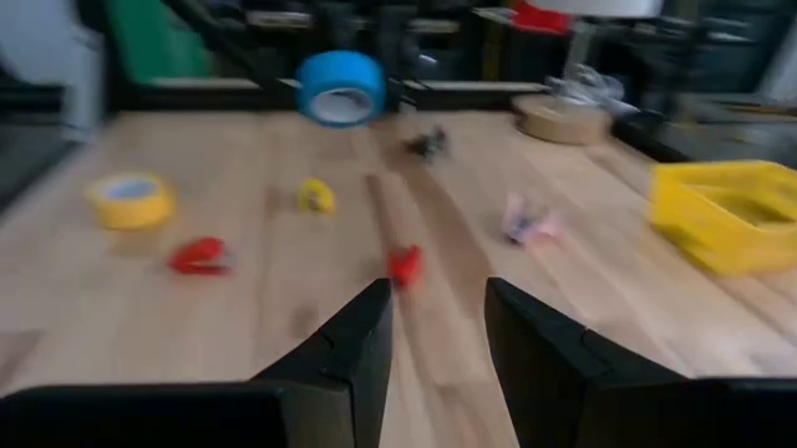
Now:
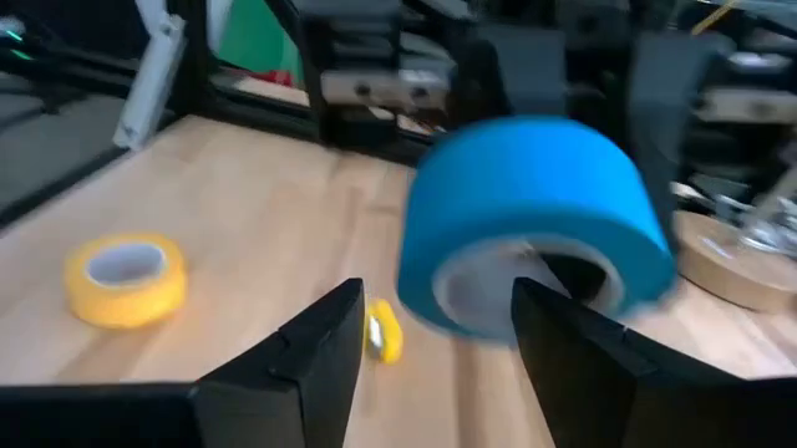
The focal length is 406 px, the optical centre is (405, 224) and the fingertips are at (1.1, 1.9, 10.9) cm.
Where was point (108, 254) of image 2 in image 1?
[116, 185]
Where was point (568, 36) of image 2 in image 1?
out of view
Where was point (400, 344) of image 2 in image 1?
[333, 200]
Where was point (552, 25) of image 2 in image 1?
out of view
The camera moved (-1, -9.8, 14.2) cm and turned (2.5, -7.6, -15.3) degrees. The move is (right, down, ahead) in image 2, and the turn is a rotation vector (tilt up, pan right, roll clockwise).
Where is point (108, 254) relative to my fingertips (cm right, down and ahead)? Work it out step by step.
Match in image 1: (116, 185)
Lens distortion: small
Corrected for the turn = (116, 185) rotated by (-2.5, 7.6, 15.3) degrees = (208, 143)
Disparity in y = 143 − 254 = -111 px
Pixels from centre = 143 − 224 = -81 px
Depth = (focal length × move down − pixels from centre × move ahead) / disparity = (406 × (-9.8) − (-81) × 14.2) / (-111) = (-3978.8 − (-1150.2)) / (-111) = -2828.6 / (-111) = 25.5 cm
Right of the camera ≈ -18.9 cm
Down from the camera ≈ 1.9 cm
From the fingertips = (right, down, depth) − fingertips = (-18.9, 1.9, 25.5) − (1.1, 1.9, 10.9) = (-20.0, 0.0, 14.6) cm
Between the fingers? no
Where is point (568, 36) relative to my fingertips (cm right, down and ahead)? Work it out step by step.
Match in image 1: out of view, so can't triangulate
Depth by eye ≈ 14.2 cm
Right of the camera = (x − centre x) × depth / focal length = (568 − 405) × 14.2 / 406 = 5.7 cm
Down from the camera = (y − centre y) × depth / focal length = (36 − 224) × 14.2 / 406 = -6.6 cm
From the fingertips = (right, down, depth) − fingertips = (5.7, -6.6, 14.2) − (1.1, 1.9, 10.9) = (4.6, -8.5, 3.3) cm
Between the fingers? no
